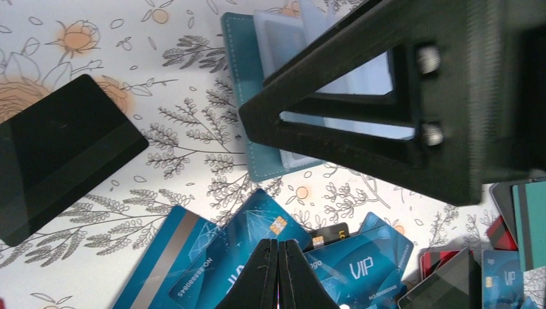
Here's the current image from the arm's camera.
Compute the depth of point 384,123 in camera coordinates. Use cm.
roughly 12.0 cm
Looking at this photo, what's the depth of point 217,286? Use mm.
roughly 173 mm
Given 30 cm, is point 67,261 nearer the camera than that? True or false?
true
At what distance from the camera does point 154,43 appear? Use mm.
roughly 172 mm
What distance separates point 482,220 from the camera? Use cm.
roughly 26.3 cm
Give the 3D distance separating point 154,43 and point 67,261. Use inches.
roughly 5.3 in
